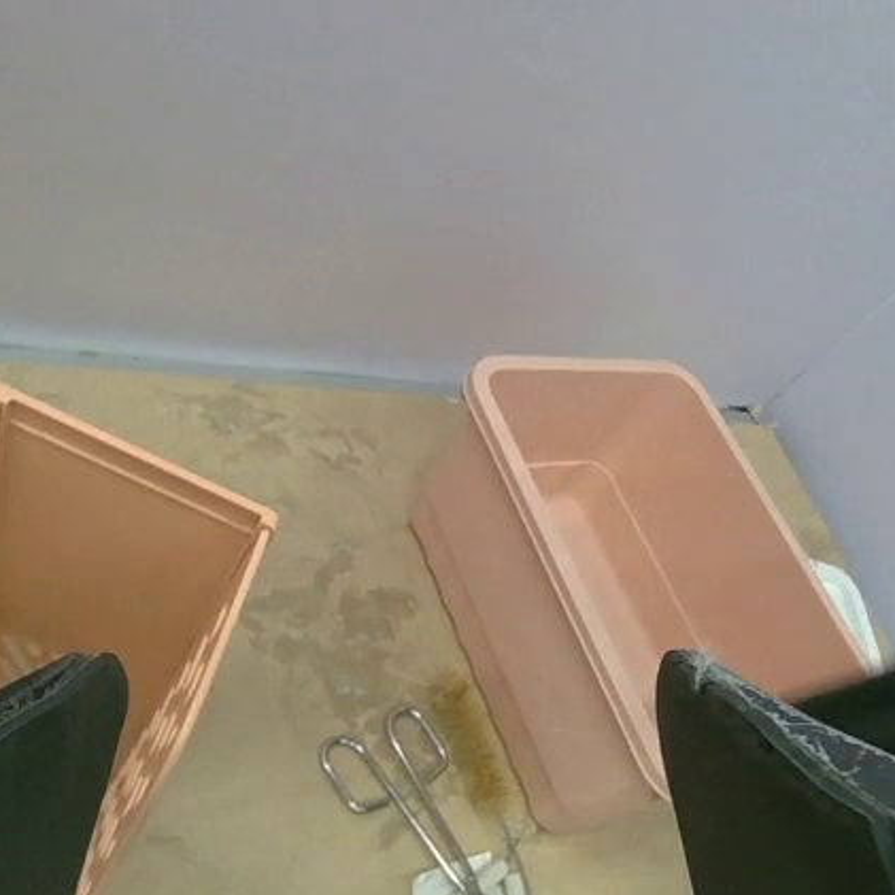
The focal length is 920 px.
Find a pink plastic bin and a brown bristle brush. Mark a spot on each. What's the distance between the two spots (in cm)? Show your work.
Pink plastic bin: pixel (615, 553), depth: about 72.3 cm
Brown bristle brush: pixel (453, 702), depth: about 59.4 cm
Offset across the image: about 16.0 cm
Depth offset = 72.3 - 59.4 = 12.9 cm
Straight-line distance = sqrt(offset across the image^2 + depth offset^2) = sqrt(16.0^2 + 12.9^2) = 20.6 cm
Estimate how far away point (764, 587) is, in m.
0.63
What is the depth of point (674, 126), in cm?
60.7
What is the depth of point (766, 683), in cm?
63.3
